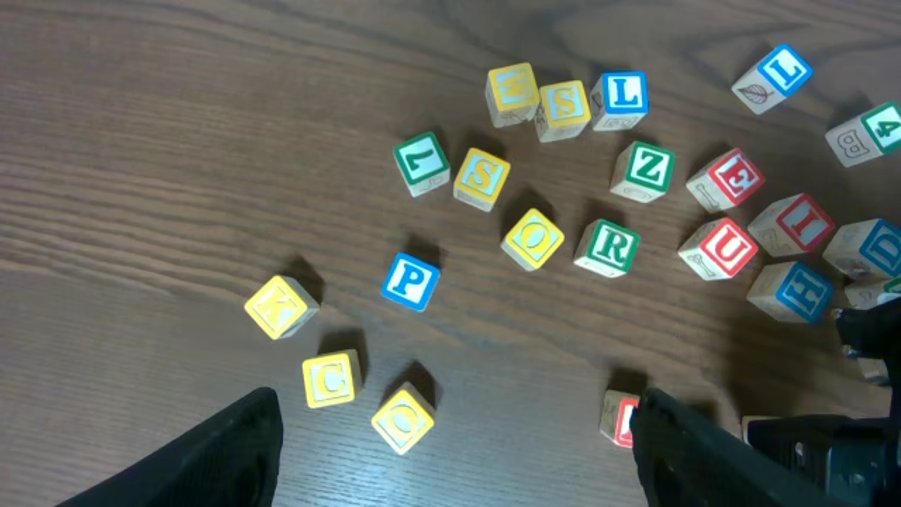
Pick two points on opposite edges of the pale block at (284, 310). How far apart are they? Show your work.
Physical size ≈ 3.5 cm
Endpoints: (261, 287), (300, 326)
Size in pixels = √((300 - 261)² + (326 - 287)²) = 55 px
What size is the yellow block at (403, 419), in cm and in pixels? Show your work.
Physical size ≈ 3.4 cm
Endpoints: (384, 439), (423, 400)
Size in pixels = √((423 - 384)² + (439 - 400)²) = 55 px
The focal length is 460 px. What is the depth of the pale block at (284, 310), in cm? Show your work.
Depth = focal length · physical size / size in pixels = 460 · 3.5 / 55 = 29.3 cm
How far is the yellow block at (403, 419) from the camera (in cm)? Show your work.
Depth = focal length · physical size / size in pixels = 460 · 3.4 / 55 = 28.4 cm
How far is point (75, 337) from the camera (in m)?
0.32
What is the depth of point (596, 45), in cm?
34.9
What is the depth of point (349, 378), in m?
0.29
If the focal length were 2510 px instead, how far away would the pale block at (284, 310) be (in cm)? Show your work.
Depth = focal length · physical size / size in pixels = 2510 · 3.5 / 55 = 159.7 cm
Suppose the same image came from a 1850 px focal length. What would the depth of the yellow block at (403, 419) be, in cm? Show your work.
Depth = focal length · physical size / size in pixels = 1850 · 3.4 / 55 = 114.4 cm
